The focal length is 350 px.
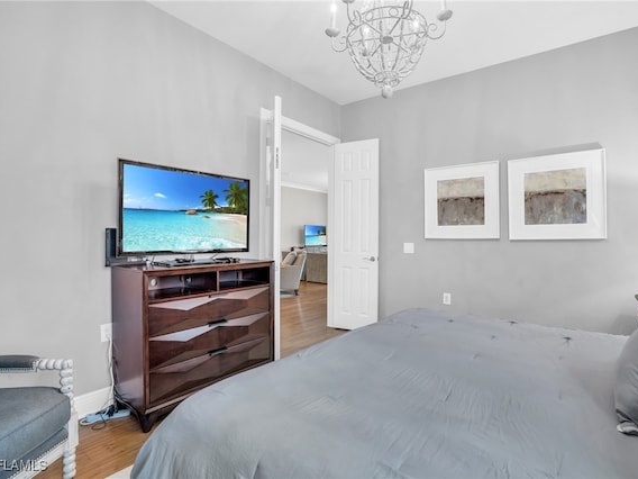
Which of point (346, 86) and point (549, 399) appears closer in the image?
point (549, 399)

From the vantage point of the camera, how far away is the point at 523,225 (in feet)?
10.4

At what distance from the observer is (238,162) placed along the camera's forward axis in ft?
10.4

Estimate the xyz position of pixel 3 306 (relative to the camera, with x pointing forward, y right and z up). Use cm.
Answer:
(192, -169, -36)

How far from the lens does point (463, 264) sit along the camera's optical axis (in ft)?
11.6

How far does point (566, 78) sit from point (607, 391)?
3.00 meters

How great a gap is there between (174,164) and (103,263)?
87cm

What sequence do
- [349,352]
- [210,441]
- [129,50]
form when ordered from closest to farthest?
[210,441] < [349,352] < [129,50]

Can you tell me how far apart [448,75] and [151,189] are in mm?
3083

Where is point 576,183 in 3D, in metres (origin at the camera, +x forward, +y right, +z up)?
(2.93, 2.21, 0.48)

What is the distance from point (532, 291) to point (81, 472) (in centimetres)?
349

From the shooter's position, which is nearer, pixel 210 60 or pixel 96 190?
pixel 96 190

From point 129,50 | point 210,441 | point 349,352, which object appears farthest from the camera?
point 129,50

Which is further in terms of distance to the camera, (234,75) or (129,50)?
(234,75)

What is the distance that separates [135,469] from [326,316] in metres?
3.93

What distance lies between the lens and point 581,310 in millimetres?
2939

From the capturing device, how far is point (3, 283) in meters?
1.92

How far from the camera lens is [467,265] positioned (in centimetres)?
351

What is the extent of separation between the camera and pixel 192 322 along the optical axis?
7.34 ft

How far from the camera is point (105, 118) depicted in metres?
2.30

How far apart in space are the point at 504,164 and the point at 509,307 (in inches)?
53.8

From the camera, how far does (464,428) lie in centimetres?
90

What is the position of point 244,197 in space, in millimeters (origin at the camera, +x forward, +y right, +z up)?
(2877, -608, 345)
